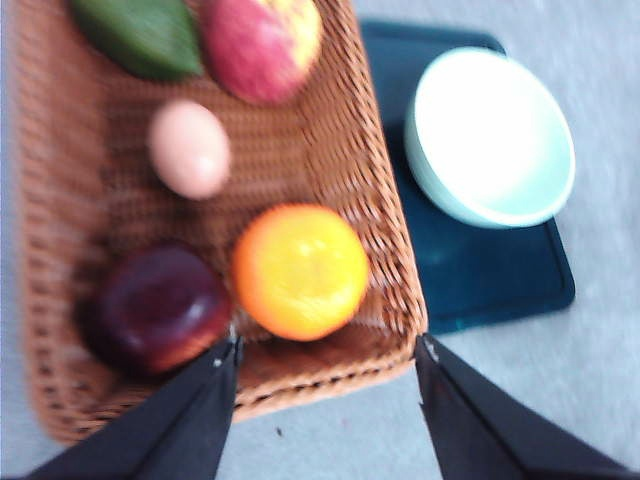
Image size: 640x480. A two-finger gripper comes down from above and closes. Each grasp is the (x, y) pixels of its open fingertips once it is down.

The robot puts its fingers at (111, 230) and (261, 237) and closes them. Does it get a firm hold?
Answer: No

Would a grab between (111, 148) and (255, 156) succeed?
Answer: Yes

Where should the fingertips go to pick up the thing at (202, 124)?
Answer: [[129, 158], [240, 166]]

